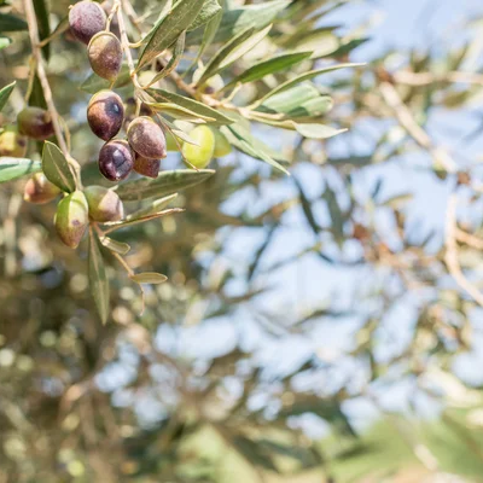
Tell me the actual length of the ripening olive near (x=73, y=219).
about 2.1 centimetres

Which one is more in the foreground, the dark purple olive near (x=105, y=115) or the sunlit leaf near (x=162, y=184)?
the dark purple olive

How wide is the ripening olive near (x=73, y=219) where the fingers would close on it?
about 1.2 centimetres

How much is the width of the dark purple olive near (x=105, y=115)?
about 1.3 centimetres

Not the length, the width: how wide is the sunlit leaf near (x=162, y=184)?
about 0.9 centimetres

